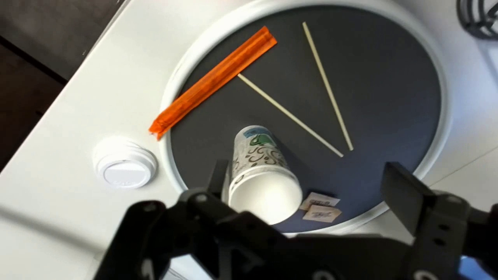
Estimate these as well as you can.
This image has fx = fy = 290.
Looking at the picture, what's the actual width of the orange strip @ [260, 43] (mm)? Approximately 25 millimeters.
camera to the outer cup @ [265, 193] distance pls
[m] Approximately 0.311 meters.
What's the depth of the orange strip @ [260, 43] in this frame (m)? Approximately 0.350 meters.
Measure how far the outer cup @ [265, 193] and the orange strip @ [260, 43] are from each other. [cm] Approximately 18.1 centimeters.
